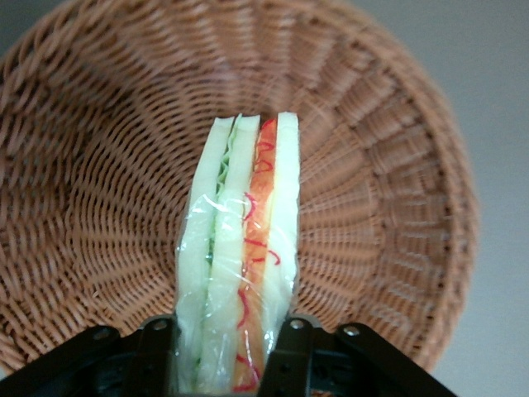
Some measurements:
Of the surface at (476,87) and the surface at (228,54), the surface at (476,87) is lower.
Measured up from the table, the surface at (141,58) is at 35 millimeters.
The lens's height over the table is 234 millimeters.
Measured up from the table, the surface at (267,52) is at 33 millimeters.
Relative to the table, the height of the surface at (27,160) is 38 millimeters.
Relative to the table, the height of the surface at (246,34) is 40 millimeters.
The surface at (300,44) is 43 millimeters above the table.
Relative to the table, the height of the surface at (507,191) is 0 millimeters.
